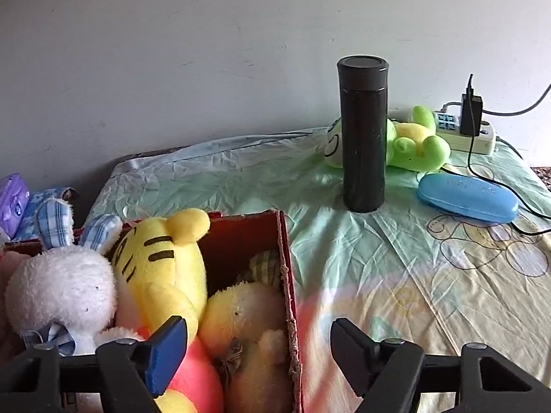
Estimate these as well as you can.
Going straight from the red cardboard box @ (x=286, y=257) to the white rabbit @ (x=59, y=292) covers 6.3 in.
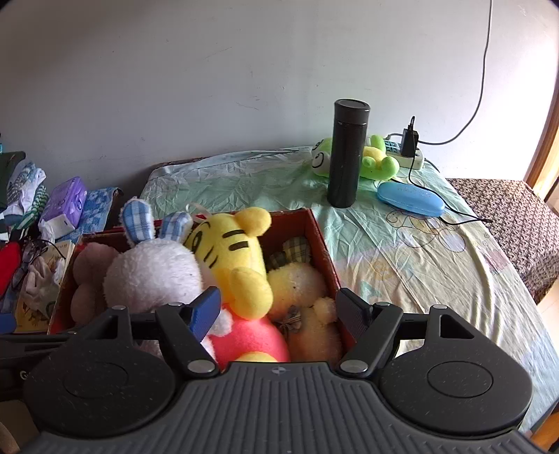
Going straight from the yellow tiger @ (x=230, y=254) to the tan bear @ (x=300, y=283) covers 2.7 in.
